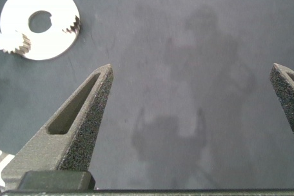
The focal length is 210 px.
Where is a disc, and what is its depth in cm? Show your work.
Pixel: (48, 45)
Edge pixels: (7, 1), (73, 42)
Apparent size = √((73 - 7)² + (42 - 1)²) = 78 px
Physical size ≈ 14.3 cm
Depth = focal length · physical size / apparent size = 210 · 14.3 / 78 = 38.5 cm
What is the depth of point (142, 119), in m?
0.371
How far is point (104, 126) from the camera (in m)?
0.367
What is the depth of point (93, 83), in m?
0.108
